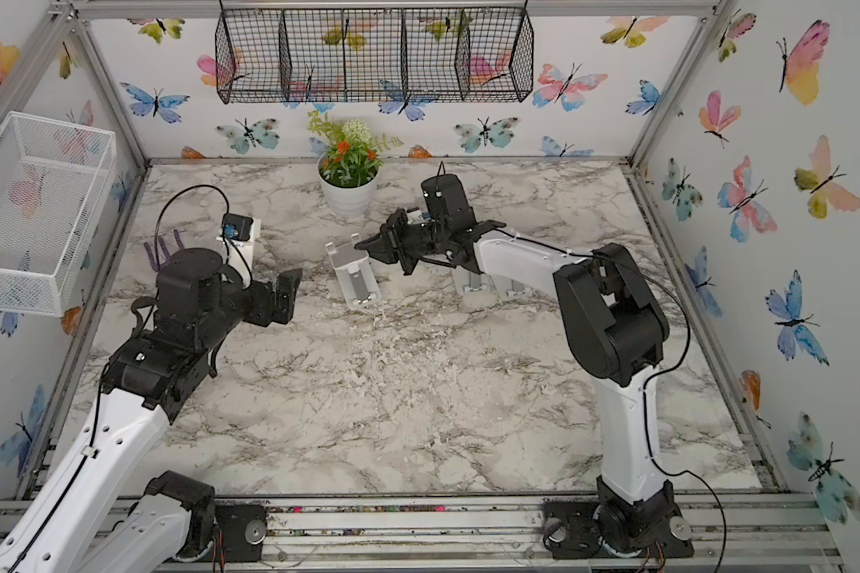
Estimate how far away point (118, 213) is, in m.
1.199
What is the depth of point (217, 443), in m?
0.841
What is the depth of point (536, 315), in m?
0.984
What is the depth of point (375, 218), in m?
1.134
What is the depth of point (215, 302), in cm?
58.2
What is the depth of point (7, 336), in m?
0.836
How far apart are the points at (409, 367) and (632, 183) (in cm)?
71.3
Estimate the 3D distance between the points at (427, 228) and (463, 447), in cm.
35.5
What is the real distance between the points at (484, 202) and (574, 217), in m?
0.194
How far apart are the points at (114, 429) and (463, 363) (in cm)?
60.5
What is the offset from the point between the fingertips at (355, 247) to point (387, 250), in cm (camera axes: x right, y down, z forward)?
5.6, 0.0, -6.1
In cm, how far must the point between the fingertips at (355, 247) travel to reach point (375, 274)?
12.5
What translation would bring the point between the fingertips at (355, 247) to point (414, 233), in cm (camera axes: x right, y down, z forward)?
10.0, -2.9, -7.5
